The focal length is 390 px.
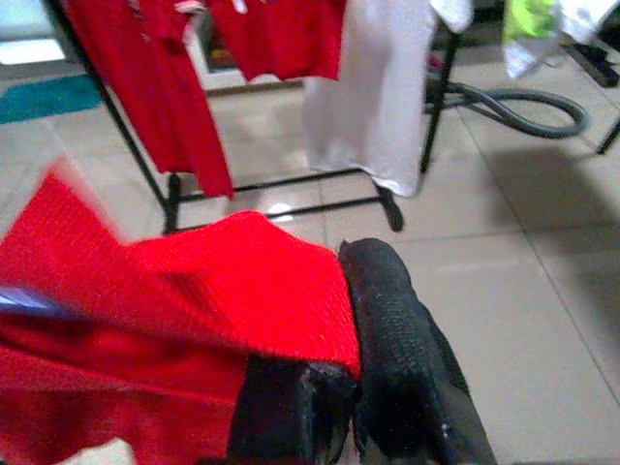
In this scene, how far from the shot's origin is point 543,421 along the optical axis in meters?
0.787

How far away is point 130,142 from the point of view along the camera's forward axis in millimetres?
984

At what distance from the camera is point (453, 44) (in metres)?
0.904

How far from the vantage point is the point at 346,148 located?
1186mm

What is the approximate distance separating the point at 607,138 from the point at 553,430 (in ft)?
2.996

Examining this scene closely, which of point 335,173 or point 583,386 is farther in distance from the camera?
point 335,173

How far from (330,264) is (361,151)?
1.131 metres

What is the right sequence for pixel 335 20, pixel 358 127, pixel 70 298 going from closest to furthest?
pixel 70 298 → pixel 335 20 → pixel 358 127

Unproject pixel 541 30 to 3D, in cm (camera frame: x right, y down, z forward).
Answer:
(29.9, -25.2, 48.7)

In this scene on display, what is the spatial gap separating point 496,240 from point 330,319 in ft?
3.650

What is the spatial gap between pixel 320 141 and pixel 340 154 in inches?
3.06

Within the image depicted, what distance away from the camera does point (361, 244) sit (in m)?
0.078

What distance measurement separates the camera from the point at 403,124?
38.66 inches

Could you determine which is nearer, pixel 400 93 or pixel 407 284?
pixel 407 284

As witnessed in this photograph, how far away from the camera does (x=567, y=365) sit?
845 millimetres

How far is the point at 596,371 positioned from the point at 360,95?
838 mm

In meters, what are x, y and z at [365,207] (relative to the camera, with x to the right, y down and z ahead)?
(0.178, -0.062, 1.164)

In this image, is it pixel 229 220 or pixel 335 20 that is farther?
pixel 335 20

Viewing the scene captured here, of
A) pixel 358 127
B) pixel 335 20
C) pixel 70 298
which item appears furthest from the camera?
pixel 358 127

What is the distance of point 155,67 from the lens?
83.8 centimetres

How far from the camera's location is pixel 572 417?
0.789m

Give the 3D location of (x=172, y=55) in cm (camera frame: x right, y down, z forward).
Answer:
(-26.5, -34.4, 77.0)

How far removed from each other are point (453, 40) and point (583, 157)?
0.655 metres
